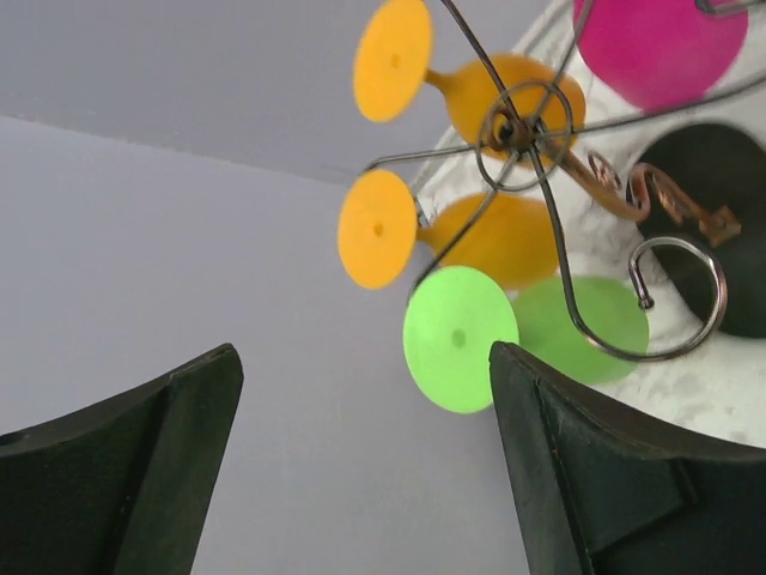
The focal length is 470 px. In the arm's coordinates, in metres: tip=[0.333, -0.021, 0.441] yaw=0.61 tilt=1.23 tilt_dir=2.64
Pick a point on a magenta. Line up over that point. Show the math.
Magenta: at (661, 53)
Spot straight below the gripper: (741, 353)
Gap right in the image ≈ 0.031 m (measured in the arm's xy plane; from this camera angle, the point appears left of the landing spot)
Gap up in the image ≈ 0.172 m
Image right, in the arm's axes = (cos(yaw), sin(yaw)) = (cos(0.61), sin(0.61)) = (0.820, 0.573)
Image up, in the arm's axes = (-sin(yaw), cos(yaw)) = (-0.573, 0.820)
Move = gap right × image right + gap up × image up = 0.031 × (0.820, 0.573) + 0.172 × (-0.573, 0.820) = (-0.073, 0.159) m
Target = tip + move = (0.333, -0.021) + (-0.073, 0.159) = (0.260, 0.138) m
Length of the move = √((-0.073)² + 0.159²) = 0.175 m
Lined up already (within 0.02 m)? 0.175 ≥ 0.02, so no
